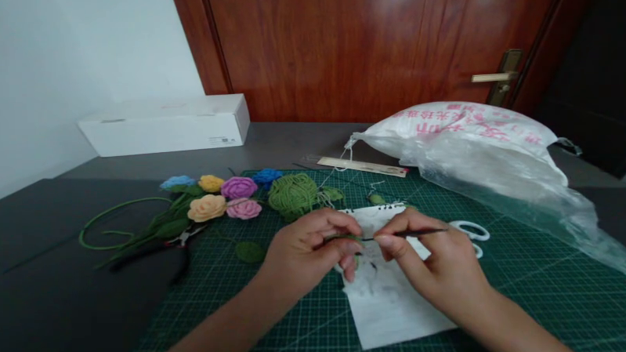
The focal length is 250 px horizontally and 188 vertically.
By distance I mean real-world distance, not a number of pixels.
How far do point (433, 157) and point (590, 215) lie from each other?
17.8 centimetres

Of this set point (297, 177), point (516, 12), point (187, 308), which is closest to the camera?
point (187, 308)

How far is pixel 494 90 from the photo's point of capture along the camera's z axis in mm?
682

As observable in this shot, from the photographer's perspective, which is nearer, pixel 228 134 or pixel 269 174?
pixel 269 174

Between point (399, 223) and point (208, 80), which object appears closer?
point (399, 223)

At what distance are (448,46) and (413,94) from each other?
0.657 ft

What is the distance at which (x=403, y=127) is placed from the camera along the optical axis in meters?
0.451

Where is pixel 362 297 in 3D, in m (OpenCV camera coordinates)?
(0.058, 0.179, 0.323)

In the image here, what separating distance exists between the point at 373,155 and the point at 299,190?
0.783 feet

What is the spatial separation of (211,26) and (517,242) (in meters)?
0.942

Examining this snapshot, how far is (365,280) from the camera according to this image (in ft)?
1.081

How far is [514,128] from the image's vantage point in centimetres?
37.4

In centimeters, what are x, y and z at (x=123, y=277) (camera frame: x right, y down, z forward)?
(-24.0, 16.4, 38.2)

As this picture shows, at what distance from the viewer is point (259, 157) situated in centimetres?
64.7

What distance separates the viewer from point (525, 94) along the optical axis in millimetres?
651

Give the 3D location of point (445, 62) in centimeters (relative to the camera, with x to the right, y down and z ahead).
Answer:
(39.8, -44.5, 64.1)

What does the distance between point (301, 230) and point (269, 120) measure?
72.4cm

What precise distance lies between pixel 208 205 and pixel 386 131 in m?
0.351

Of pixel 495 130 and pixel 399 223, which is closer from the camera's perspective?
pixel 399 223

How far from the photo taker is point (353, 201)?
0.464 metres

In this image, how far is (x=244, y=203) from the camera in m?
0.440

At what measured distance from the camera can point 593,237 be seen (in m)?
0.253

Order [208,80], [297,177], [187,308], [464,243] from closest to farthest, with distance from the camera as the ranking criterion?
1. [464,243]
2. [187,308]
3. [297,177]
4. [208,80]
